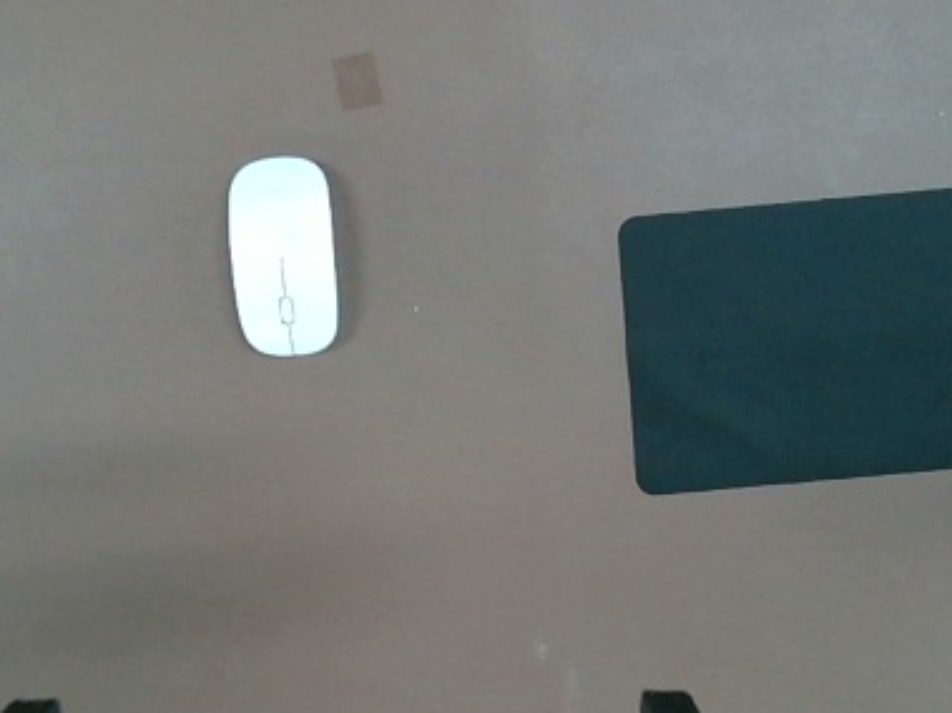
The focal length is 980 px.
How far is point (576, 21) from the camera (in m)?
0.543
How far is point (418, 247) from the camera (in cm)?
56.1
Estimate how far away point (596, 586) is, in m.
0.581
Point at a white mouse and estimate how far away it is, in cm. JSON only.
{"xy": [285, 257], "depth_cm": 54.9}
